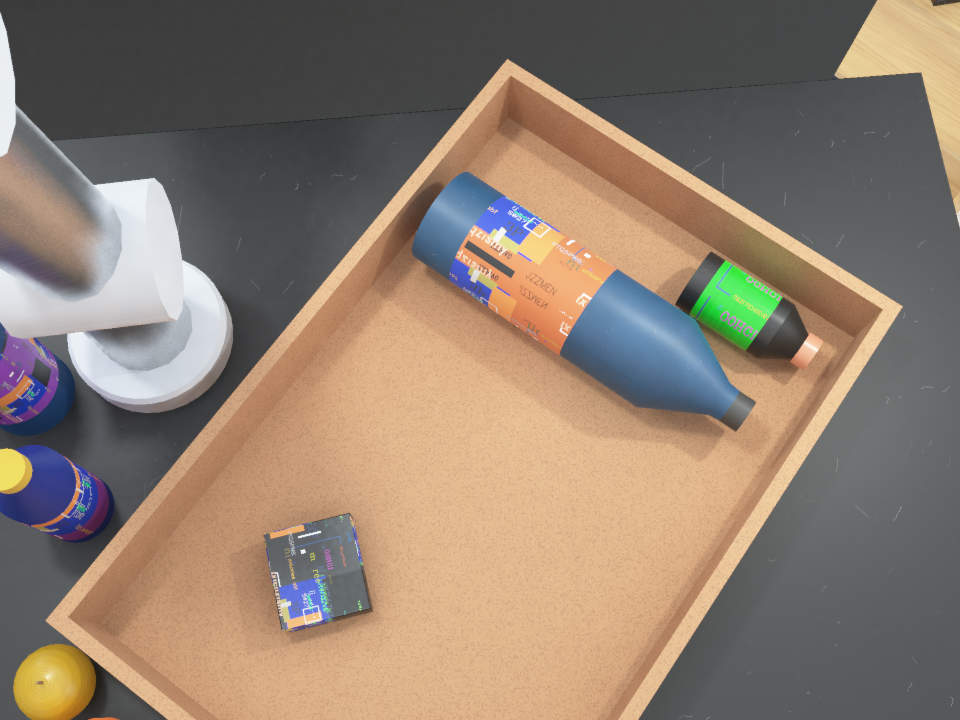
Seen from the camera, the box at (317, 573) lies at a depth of 0.875 meters.
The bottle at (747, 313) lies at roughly 0.917 meters from the camera.
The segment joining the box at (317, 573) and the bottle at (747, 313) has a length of 0.415 meters.
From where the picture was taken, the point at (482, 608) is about 0.894 meters away.
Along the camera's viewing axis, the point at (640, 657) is 0.883 meters out.
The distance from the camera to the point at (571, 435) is 0.939 meters.
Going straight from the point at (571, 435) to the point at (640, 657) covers 0.192 meters.
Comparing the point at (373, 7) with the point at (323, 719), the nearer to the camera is the point at (323, 719).
